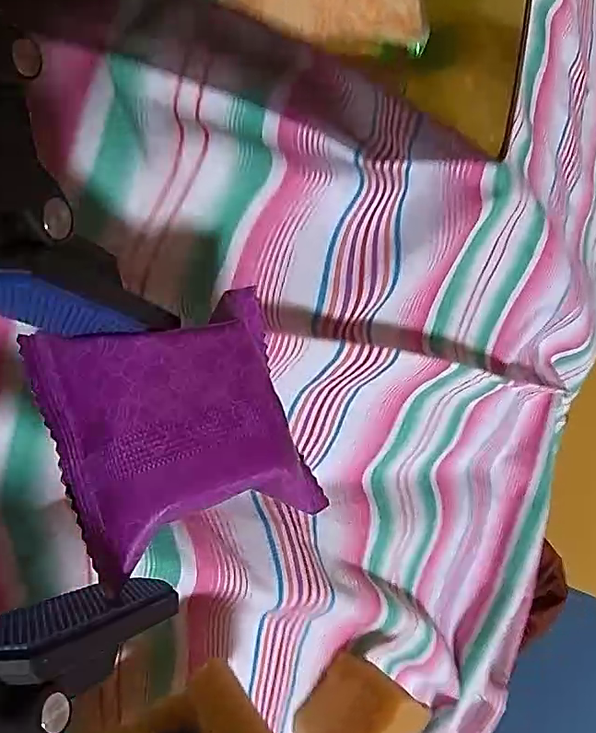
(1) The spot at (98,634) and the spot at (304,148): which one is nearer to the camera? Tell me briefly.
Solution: Going with the spot at (98,634).
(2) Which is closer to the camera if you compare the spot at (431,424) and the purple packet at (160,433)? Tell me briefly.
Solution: The purple packet at (160,433), I think.
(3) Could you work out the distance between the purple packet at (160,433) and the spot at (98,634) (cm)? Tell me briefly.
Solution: Somewhere around 4.0 cm.
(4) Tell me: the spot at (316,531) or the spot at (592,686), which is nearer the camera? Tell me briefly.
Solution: the spot at (316,531)
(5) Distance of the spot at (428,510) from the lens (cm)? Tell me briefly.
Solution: 30.5 cm.
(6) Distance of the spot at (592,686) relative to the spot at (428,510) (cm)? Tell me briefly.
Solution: About 77.4 cm, straight-line.
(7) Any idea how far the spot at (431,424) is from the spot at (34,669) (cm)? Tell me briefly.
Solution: Just about 24.1 cm.
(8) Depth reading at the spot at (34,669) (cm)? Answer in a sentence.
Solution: The depth is 6.5 cm.
